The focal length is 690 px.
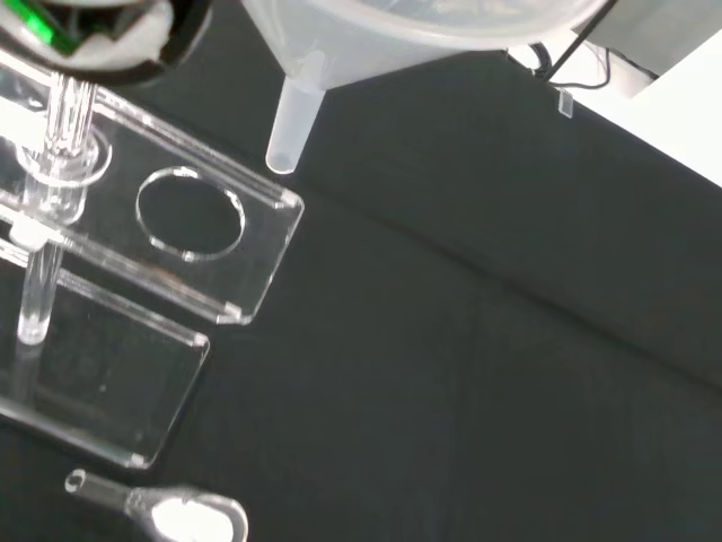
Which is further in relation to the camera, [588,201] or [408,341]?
[588,201]

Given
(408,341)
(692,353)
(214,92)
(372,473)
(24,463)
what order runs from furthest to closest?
(692,353), (214,92), (408,341), (372,473), (24,463)

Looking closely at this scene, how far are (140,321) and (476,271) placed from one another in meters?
0.306

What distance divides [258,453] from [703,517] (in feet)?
1.338

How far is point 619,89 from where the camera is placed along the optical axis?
2.445 m

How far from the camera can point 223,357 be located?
18.78 inches

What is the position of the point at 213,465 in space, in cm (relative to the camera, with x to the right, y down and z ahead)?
(-9.5, 12.2, 43.7)

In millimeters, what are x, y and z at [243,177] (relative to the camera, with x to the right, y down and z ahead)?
(-64, -50, 367)

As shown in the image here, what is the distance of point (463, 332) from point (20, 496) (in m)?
0.348

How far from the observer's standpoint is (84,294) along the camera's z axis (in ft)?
1.489

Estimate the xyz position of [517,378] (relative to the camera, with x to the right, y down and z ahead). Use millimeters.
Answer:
(130, 91, 589)

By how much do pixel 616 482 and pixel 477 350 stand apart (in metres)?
0.159

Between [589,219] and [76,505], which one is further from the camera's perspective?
[589,219]

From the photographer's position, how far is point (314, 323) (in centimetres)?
52.3

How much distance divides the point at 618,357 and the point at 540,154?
24.3 centimetres

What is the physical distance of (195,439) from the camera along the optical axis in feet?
1.446

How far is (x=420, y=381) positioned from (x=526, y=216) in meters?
0.248

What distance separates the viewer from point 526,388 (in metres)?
0.588

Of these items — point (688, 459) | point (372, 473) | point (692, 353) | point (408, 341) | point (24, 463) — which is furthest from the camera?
point (692, 353)

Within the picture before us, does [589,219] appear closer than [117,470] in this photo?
No

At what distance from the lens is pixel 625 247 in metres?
0.752

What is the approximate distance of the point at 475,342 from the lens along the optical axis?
58.8 cm

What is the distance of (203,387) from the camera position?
0.460 m
